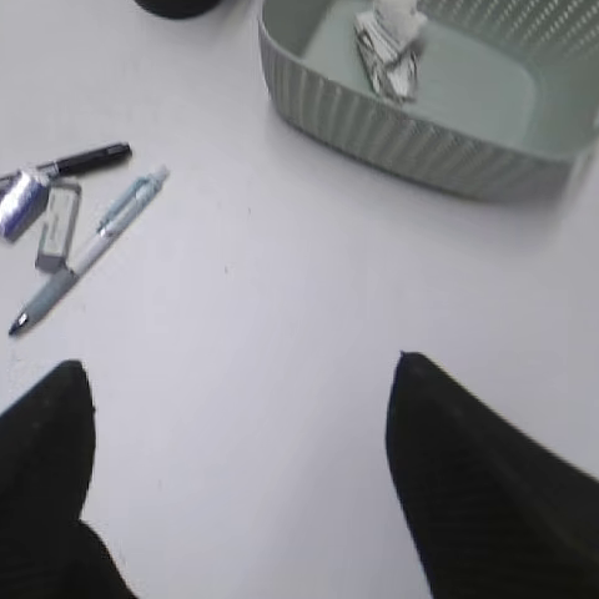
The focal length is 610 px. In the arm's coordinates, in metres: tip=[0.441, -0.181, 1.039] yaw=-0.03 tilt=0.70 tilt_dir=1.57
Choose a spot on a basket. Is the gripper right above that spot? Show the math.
Basket: at (411, 136)
Where the gripper would land: (249, 433)
Error right in the picture ~ 0.092 m
Error up in the picture ~ 0.157 m
Picture right, in the arm's axes = (cos(yaw), sin(yaw)) = (cos(-0.03), sin(-0.03)) = (1.000, -0.030)
Picture up, in the arm's axes = (-sin(yaw), cos(yaw)) = (0.030, 1.000)
Move = error right * picture right + error up * picture up = 0.092 * (1.000, -0.030) + 0.157 * (0.030, 1.000) = (0.097, 0.154) m
Target = tip + move = (0.441, -0.181) + (0.097, 0.154) = (0.538, -0.027) m
Length of the move = sqrt(0.097**2 + 0.154**2) = 0.182 m
Lined up (within 0.02 m)? 0.182 >= 0.02, so no
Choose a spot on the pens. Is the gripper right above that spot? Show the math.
Pens: at (85, 257)
Where the gripper would land: (249, 433)
Error right in the picture ~ -0.100 m
Error up in the picture ~ 0.108 m
Picture right, in the arm's axes = (cos(yaw), sin(yaw)) = (cos(-0.03), sin(-0.03)) = (1.000, -0.030)
Picture up, in the arm's axes = (-sin(yaw), cos(yaw)) = (0.030, 1.000)
Move = error right * picture right + error up * picture up = -0.100 * (1.000, -0.030) + 0.108 * (0.030, 1.000) = (-0.097, 0.111) m
Target = tip + move = (0.441, -0.181) + (-0.097, 0.111) = (0.344, -0.070) m
Length of the move = sqrt((-0.097)**2 + 0.111**2) = 0.147 m
Lined up (within 0.02 m)? 0.147 >= 0.02, so no
